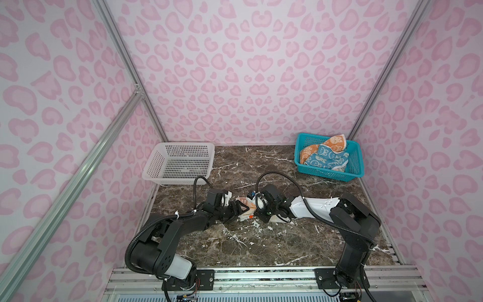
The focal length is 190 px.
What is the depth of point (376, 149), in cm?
100.8
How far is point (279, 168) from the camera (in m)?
1.110
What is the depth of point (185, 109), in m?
1.064
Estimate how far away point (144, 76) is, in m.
0.919
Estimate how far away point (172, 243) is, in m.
0.461
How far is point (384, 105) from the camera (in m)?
0.947
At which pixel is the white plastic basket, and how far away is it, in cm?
(166, 163), 112.7 cm
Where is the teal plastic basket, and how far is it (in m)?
(355, 167), 1.018 m
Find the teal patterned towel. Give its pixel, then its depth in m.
(325, 157), 1.110 m
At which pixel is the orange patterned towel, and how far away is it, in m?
(336, 143), 1.093 m
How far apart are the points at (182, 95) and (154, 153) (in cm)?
36.3
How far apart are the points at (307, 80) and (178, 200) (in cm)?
90.2
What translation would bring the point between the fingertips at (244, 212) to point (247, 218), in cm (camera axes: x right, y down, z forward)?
1.4, 3.5, 1.4
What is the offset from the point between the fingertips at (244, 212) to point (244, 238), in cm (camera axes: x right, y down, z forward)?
0.2, 10.8, -3.8
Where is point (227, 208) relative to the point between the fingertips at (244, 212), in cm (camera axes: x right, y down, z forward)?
-7.0, -3.8, -8.3
